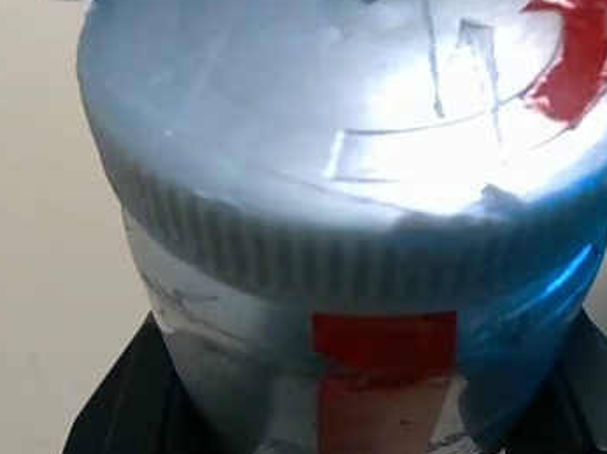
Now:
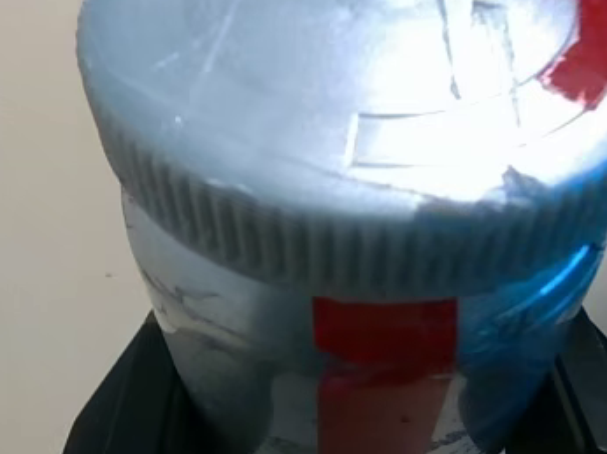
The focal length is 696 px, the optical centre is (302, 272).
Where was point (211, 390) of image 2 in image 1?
on the gripper
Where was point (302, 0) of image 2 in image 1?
moved
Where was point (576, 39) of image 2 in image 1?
moved
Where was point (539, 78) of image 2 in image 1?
moved
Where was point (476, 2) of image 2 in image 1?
moved
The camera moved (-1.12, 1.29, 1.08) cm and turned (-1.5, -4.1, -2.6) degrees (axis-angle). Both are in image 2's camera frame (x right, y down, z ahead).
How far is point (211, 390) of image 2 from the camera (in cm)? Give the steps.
Same point in image 1: it moves with the camera, so can't triangulate
Depth ≈ 8.2 cm
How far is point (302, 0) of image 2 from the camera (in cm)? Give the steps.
Same point in image 1: it moved, so can't triangulate
Depth ≈ 6.3 cm
